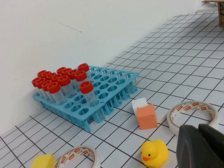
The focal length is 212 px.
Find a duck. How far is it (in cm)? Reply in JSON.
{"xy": [154, 154], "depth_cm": 33.4}
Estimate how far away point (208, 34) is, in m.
0.74
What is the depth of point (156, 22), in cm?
97.6
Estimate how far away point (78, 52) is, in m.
0.72
